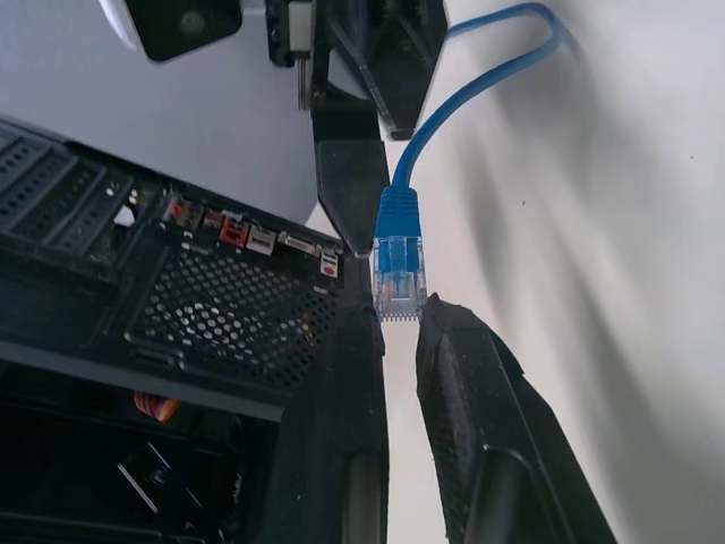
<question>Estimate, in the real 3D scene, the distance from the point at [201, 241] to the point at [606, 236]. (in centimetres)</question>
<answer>26.1</answer>
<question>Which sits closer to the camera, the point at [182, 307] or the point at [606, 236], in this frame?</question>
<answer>point at [606, 236]</answer>
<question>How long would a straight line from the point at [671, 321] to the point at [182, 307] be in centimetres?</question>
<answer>25.2</answer>
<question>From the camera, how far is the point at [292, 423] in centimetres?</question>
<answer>6.4</answer>
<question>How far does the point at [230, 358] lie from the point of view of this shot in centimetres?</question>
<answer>27.3</answer>
